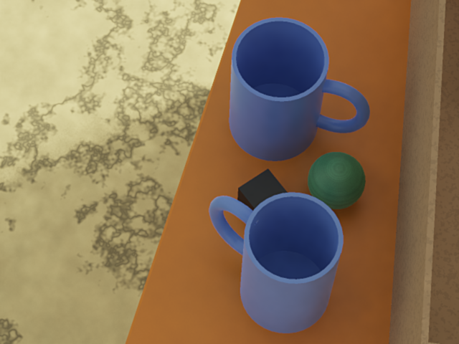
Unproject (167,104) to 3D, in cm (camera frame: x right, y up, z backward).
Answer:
(-9.4, 10.3, -197.0)

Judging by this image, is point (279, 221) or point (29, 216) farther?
point (29, 216)

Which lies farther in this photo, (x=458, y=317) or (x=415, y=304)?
(x=458, y=317)

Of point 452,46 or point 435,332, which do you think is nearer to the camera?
point 435,332

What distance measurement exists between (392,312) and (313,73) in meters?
0.187

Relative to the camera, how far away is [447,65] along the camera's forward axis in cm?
102.8

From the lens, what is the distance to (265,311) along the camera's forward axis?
0.902 metres

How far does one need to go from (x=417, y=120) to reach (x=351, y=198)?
79 millimetres

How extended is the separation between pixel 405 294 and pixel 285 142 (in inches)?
6.49

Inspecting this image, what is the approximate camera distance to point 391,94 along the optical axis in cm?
101.9

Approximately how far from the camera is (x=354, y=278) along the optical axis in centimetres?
95.1

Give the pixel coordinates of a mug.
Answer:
(284, 72)

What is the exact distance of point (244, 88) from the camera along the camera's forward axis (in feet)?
2.992

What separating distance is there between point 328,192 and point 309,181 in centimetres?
1.9

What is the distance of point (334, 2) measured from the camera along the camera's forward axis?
1.055 m

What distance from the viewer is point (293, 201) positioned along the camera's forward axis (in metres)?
0.876

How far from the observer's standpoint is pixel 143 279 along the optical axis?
184.6cm

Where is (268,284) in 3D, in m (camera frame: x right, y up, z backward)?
(0.026, -0.074, -0.856)
